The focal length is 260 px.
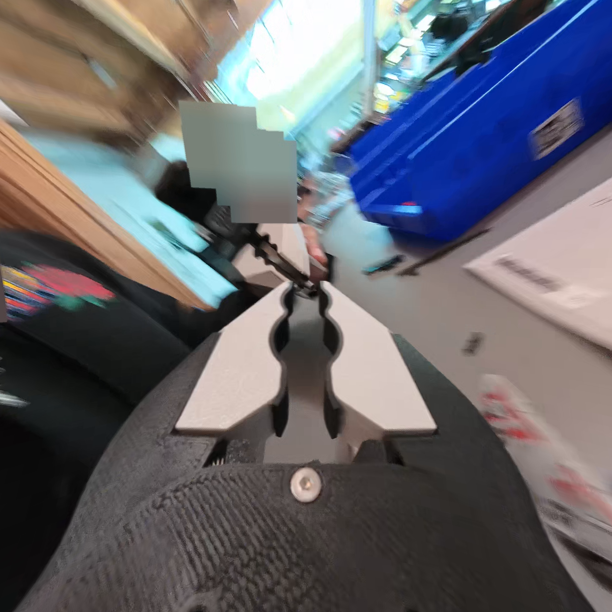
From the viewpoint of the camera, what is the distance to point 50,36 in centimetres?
259.7

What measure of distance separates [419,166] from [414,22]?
6.012 metres

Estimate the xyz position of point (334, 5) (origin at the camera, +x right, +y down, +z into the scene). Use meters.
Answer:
(0.473, -4.980, 4.256)

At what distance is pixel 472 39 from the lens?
2.309 m

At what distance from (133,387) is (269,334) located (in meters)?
0.225

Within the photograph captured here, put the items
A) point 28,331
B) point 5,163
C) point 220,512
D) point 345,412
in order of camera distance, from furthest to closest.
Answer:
1. point 5,163
2. point 28,331
3. point 345,412
4. point 220,512

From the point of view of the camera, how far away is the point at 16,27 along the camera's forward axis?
7.725 feet

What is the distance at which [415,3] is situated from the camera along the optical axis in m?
4.051

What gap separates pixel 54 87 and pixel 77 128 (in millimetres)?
675

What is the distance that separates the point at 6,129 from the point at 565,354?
1.115m

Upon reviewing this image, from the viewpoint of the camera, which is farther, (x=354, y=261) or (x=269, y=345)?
(x=354, y=261)

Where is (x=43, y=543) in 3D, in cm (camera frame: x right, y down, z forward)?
(-16.0, 14.5, 15.7)

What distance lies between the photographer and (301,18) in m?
4.296

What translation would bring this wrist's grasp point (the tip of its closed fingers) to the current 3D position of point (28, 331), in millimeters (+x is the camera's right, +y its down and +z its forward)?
(-224, 35, 54)

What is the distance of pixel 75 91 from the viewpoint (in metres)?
3.269

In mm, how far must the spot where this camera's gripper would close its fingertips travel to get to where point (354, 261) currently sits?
275

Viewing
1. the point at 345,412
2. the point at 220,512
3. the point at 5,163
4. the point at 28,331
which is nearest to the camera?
the point at 220,512

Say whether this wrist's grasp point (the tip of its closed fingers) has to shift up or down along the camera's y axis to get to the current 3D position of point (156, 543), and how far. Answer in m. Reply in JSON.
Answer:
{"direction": "down", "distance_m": 0.054}

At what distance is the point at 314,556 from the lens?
1.62 inches

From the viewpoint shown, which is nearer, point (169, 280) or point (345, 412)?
point (345, 412)

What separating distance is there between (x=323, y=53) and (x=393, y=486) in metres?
6.359

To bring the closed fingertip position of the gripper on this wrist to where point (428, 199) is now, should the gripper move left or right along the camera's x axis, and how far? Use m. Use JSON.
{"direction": "right", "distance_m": 0.120}

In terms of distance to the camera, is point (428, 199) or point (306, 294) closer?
point (306, 294)

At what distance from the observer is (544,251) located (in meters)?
0.190

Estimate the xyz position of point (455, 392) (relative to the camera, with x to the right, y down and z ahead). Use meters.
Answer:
(0.042, 0.024, 0.072)

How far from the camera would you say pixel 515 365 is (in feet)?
0.488

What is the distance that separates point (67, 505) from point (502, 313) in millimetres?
324
